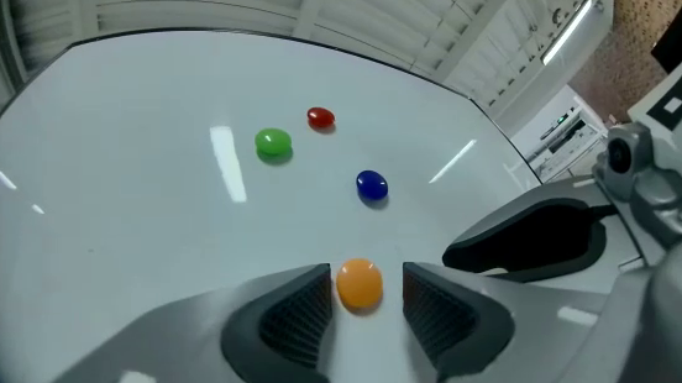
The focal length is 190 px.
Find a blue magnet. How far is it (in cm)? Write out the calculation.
Location: (370, 185)
Opposite edges: (371, 171), (371, 202)
Span in pixels = 202 − 171 = 31 px
Physical span ≈ 2.5 cm
Depth = focal length × physical span / span in pixels = 190 × 2.5 / 31 = 15.3 cm
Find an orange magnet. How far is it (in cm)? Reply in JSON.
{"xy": [360, 286], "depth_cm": 11.0}
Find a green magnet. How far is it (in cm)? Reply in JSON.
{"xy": [273, 143], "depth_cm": 13.3}
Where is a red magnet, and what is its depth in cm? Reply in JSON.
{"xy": [320, 117], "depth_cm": 17.5}
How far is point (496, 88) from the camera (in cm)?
234.1
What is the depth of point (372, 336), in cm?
8.9
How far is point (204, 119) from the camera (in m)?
0.129
